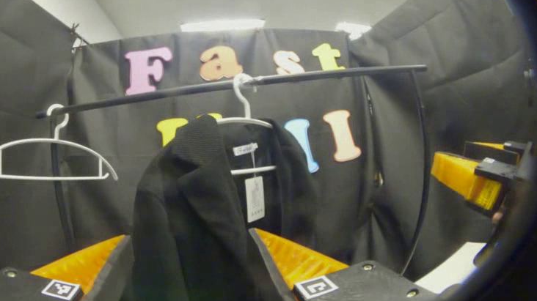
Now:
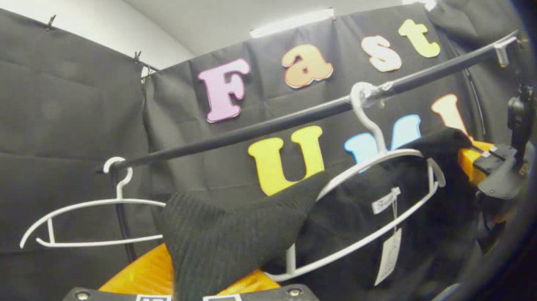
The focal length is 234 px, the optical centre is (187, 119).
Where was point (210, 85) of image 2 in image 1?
[133, 64]
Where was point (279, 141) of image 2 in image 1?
[182, 121]
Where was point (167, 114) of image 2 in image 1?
[90, 83]
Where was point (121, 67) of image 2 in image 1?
[58, 35]
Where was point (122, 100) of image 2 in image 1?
[52, 65]
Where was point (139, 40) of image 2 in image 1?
[80, 15]
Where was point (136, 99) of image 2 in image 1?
[65, 66]
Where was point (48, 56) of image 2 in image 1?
[2, 13]
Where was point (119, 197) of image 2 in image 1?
[56, 138]
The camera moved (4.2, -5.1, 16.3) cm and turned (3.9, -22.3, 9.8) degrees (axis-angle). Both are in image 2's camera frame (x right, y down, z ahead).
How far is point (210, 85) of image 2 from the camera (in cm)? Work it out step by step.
Match in image 1: (133, 64)
Lens distortion: too large to triangulate
Estimated depth ~ 128.5 cm
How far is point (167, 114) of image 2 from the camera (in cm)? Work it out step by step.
Match in image 1: (90, 83)
Lens distortion: too large to triangulate
Estimated depth ~ 133.6 cm
